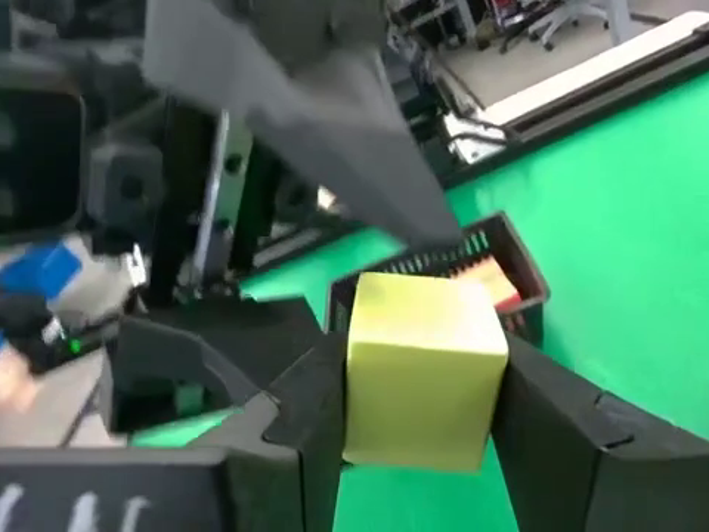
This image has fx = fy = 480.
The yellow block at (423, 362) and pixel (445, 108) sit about 48.1 centimetres from each other.
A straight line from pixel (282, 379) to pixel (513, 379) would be 4.0 centimetres long.
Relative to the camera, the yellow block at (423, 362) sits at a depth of 8.2 centimetres.
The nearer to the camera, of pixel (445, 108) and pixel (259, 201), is pixel (259, 201).
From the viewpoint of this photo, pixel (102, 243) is 13.2 centimetres away.
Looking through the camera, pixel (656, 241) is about 33.1 centimetres away.
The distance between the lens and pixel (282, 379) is 7.9 centimetres.
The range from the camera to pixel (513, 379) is 8.3 centimetres.
